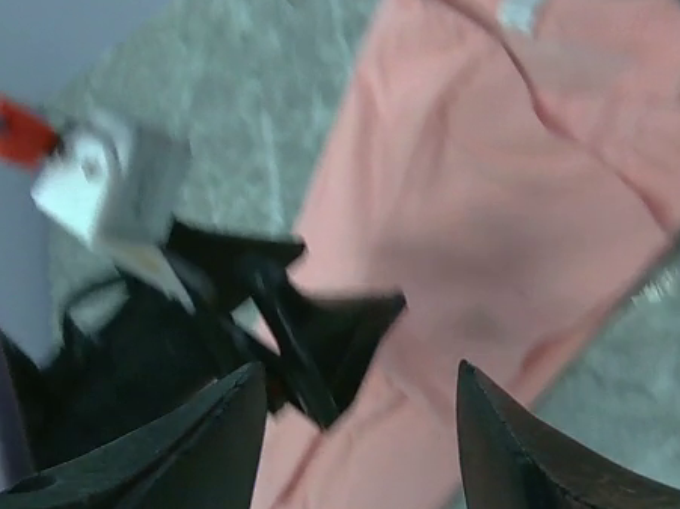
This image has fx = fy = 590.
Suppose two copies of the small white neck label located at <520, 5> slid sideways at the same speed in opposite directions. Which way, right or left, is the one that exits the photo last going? left
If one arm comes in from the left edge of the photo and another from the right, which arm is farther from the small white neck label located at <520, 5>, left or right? left
